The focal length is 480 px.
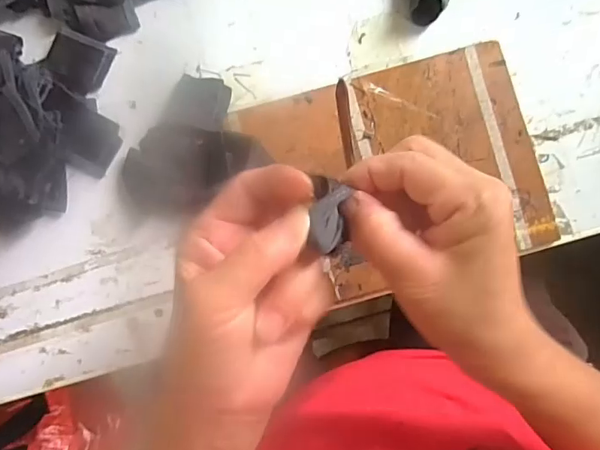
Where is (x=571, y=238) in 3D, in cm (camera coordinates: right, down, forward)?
(22.5, 1.1, 38.5)

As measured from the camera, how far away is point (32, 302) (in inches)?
16.88

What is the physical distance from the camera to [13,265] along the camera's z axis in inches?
17.18

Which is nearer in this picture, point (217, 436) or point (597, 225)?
point (217, 436)

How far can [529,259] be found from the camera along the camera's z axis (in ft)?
3.835

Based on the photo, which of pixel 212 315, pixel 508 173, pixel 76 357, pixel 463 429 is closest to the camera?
pixel 212 315

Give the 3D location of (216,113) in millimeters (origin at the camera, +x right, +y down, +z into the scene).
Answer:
(-70, -96, 406)

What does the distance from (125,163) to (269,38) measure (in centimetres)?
17.0

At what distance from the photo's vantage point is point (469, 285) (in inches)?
7.49

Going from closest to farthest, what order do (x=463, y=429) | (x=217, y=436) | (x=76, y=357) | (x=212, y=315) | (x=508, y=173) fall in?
1. (x=212, y=315)
2. (x=217, y=436)
3. (x=463, y=429)
4. (x=508, y=173)
5. (x=76, y=357)

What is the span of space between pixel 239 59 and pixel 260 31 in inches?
1.31

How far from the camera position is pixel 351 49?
1.359 ft

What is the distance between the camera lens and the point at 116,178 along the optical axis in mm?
428

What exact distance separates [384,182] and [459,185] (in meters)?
0.034

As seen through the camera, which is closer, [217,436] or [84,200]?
[217,436]

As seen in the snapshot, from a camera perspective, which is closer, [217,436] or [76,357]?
[217,436]

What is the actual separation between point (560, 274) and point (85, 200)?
3.480 feet

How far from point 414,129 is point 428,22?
93mm

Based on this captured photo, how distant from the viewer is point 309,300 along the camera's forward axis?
0.216m

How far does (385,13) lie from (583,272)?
0.899 m

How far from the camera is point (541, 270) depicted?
1.145m

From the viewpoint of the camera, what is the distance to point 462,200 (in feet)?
0.618

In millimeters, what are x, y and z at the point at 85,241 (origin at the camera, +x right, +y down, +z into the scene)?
(-187, 14, 427)
